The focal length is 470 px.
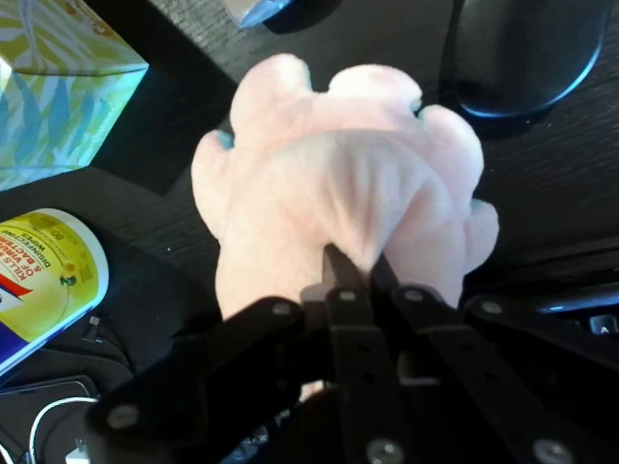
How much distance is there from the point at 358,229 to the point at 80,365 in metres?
0.441

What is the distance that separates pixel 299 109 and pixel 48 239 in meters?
0.290

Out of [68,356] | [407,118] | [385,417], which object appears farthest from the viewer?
[68,356]

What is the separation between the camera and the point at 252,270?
0.173 meters

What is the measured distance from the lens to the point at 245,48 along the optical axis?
0.332 m

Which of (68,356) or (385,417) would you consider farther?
(68,356)

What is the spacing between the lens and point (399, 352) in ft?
0.429

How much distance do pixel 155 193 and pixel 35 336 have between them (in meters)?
0.147

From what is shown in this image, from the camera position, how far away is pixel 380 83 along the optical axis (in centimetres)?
20.2

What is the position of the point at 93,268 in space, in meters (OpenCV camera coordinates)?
(-0.193, 0.033, 0.410)

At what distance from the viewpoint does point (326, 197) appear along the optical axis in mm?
163

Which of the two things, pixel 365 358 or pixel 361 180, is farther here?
pixel 361 180

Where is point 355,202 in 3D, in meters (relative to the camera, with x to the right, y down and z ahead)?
(0.015, -0.010, 0.161)

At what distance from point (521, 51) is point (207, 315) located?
0.311m

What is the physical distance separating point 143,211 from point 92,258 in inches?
2.60

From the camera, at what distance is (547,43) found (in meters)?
0.254

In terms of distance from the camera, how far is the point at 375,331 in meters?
0.107

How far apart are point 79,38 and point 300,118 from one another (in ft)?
0.677

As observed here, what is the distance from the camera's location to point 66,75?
27.3cm

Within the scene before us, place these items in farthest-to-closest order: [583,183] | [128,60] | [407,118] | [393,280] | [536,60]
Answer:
1. [128,60]
2. [583,183]
3. [536,60]
4. [407,118]
5. [393,280]

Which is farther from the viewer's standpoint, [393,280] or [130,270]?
[130,270]

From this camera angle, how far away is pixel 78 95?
300 millimetres

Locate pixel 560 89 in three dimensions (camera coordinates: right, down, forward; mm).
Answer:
(130, -75, 259)
